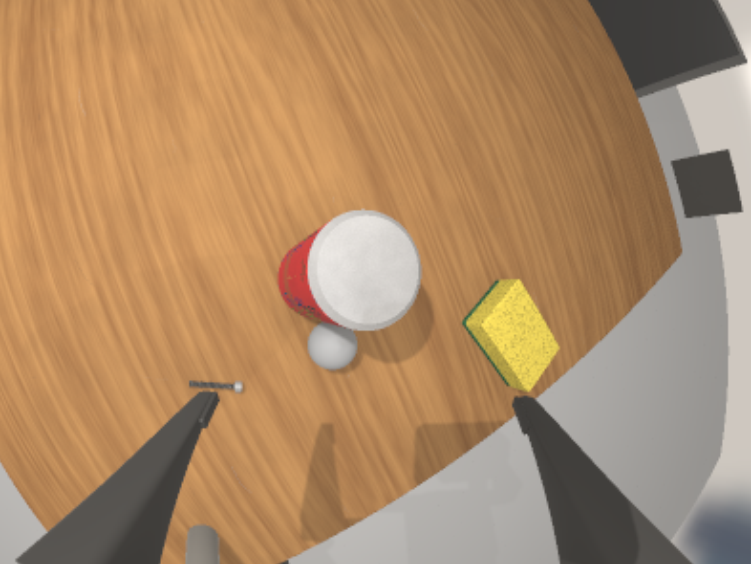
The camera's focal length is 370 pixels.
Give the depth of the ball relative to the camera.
It's about 276 millimetres away.
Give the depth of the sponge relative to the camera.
It's about 344 millimetres away.
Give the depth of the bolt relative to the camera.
It's about 276 millimetres away.
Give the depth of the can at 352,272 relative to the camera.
It's about 192 millimetres away.
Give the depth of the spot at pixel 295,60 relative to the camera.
It's about 291 millimetres away.
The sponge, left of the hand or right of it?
Hmm, right.
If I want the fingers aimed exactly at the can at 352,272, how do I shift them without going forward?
Shift 9 millimetres left and 6 millimetres up.
